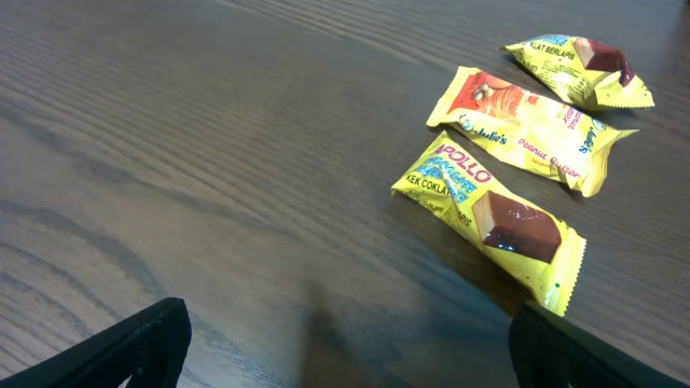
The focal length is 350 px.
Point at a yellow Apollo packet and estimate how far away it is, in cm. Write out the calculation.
Location: (521, 236)
Edge pixels: (417, 160), (575, 280)
Size in pixels = √((575 − 417)² + (280 − 160)²) = 198 px
Real size ≈ 10.5 cm
Depth = focal length × real size ÷ size in pixels = 350 × 10.5 ÷ 198 = 18.6 cm
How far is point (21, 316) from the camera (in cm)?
17.9
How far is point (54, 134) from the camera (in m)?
0.24
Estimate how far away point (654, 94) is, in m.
0.28
